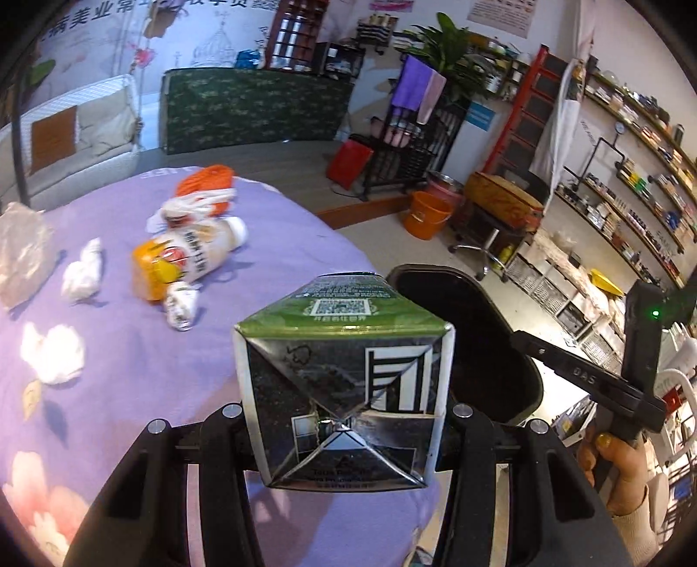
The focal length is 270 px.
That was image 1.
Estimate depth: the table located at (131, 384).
151 millimeters

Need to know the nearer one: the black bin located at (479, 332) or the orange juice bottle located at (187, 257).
The orange juice bottle

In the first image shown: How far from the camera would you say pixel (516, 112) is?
1353 millimeters

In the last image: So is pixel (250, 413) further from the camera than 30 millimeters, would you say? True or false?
True

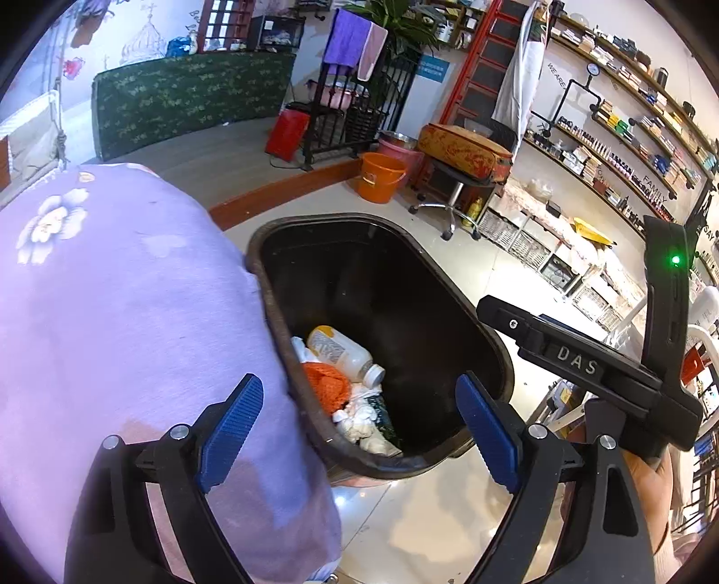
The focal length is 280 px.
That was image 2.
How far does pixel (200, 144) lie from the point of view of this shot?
1478 millimeters

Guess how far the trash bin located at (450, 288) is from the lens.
303 millimeters

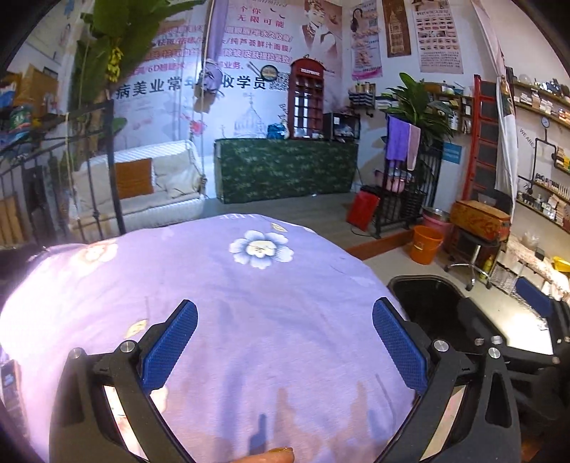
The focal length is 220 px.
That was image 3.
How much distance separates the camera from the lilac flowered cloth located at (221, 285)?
378 millimeters

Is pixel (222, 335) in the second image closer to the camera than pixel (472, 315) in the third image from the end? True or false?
True

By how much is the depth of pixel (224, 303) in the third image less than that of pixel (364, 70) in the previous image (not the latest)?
821 millimeters

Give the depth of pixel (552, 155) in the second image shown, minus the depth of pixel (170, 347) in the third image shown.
1273 millimeters

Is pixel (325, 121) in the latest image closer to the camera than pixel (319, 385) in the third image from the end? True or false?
False

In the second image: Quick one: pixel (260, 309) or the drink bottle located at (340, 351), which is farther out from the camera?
The drink bottle located at (340, 351)

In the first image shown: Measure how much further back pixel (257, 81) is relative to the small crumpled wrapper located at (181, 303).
1430 millimeters

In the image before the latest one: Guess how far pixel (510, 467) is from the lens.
59 millimeters

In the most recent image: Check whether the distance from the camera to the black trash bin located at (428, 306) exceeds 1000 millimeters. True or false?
False

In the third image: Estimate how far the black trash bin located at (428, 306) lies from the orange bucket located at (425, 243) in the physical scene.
1313 millimeters

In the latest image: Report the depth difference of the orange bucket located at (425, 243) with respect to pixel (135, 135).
-380 millimeters

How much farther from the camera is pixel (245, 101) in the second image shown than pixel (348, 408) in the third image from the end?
1801 millimeters

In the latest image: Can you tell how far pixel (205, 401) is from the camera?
177 millimeters

